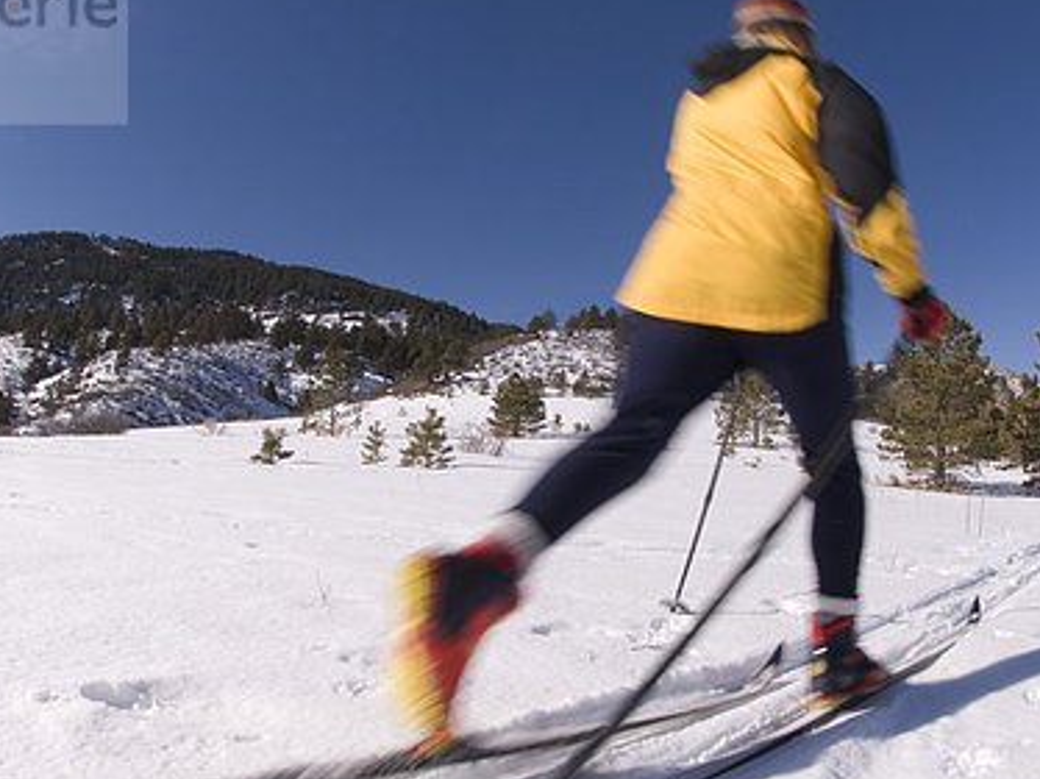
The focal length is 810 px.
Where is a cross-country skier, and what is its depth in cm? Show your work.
Pixel: (707, 332)
Edge pixels: (435, 749), (857, 87)
Apparent size = sqrt((857 - 435)^2 + (749 - 87)^2) = 785 px
True size ≈ 137.0 cm
Depth = focal length * true size / apparent size = 810 * 137.0 / 785 = 141.4 cm
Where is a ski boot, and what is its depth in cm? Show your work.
Pixel: (446, 630)
Edge pixels: (418, 752), (482, 541)
Apparent size = sqrt((482 - 418)^2 + (752 - 541)^2) = 220 px
True size ≈ 33.3 cm
Depth = focal length * true size / apparent size = 810 * 33.3 / 220 = 122.6 cm
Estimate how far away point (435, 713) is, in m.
1.257
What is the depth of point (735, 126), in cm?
145.6
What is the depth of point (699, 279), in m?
1.383
